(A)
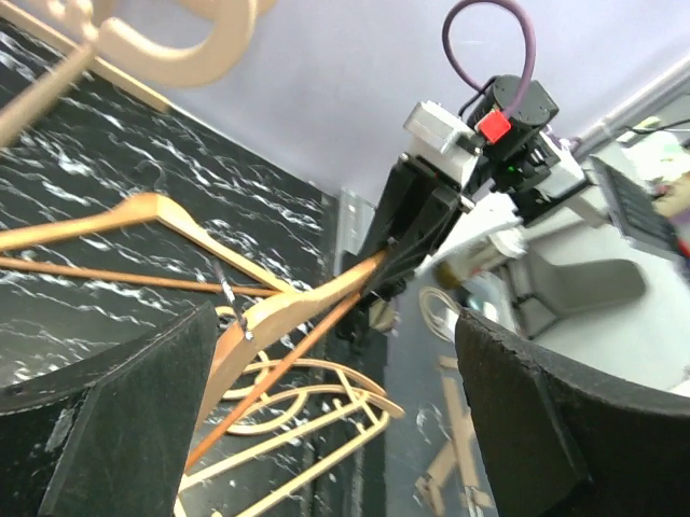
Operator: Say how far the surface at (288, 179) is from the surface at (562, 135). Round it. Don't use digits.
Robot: twenty-two inches
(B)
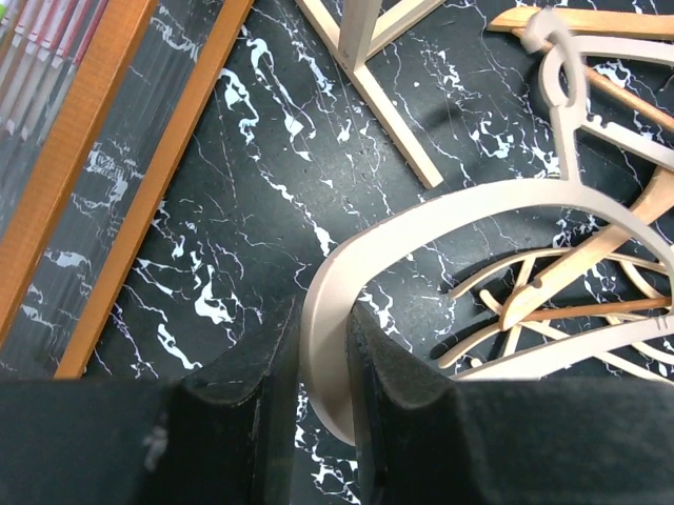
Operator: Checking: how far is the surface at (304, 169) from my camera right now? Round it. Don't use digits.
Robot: fifteen inches
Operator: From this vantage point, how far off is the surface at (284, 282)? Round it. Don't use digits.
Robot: sixteen inches
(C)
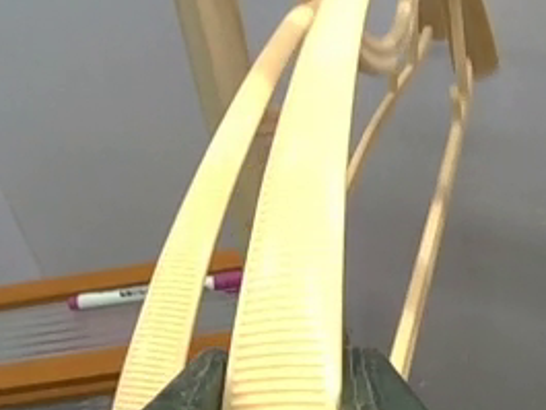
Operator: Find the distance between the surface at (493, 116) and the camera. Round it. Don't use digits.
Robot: twenty-one inches
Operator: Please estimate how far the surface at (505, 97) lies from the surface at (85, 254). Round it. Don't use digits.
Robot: twenty inches
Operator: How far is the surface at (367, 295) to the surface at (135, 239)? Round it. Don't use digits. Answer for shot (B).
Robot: nine inches
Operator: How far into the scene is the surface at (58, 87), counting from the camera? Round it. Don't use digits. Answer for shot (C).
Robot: twenty-nine inches
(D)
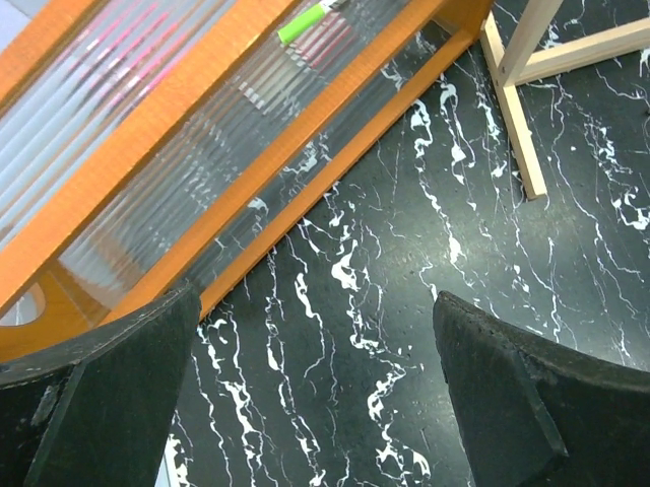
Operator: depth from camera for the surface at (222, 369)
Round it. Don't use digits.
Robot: nineteen inches
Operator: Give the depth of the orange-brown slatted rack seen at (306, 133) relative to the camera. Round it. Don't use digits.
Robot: thirteen inches
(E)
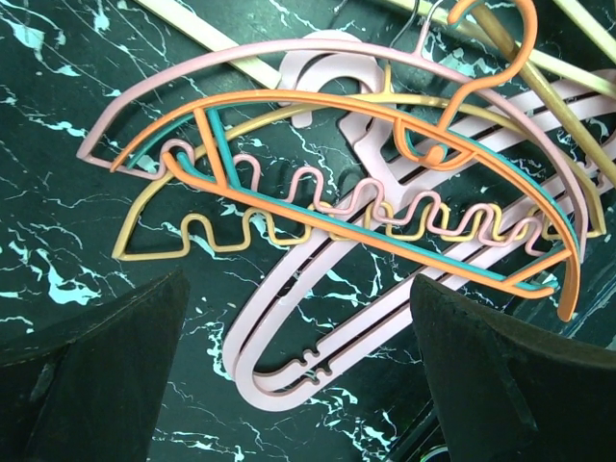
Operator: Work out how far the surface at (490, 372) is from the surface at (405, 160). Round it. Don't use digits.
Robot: nine inches
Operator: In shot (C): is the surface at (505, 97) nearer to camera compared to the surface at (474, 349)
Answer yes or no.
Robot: yes
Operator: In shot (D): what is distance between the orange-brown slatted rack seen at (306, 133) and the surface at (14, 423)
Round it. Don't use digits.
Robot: eleven inches
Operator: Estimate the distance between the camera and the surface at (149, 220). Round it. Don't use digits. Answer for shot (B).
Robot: fourteen inches
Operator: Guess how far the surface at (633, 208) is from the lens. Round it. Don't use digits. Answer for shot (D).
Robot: sixteen inches
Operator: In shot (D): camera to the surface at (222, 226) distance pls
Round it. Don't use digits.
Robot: thirteen inches
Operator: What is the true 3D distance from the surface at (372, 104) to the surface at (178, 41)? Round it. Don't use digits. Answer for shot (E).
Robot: six inches
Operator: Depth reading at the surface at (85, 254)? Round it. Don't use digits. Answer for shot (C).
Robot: thirty-five inches
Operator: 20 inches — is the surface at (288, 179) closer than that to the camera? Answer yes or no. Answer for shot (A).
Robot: no
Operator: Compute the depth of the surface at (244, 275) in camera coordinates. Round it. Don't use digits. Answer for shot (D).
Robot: nineteen inches
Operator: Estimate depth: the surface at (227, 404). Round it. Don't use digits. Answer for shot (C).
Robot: five inches
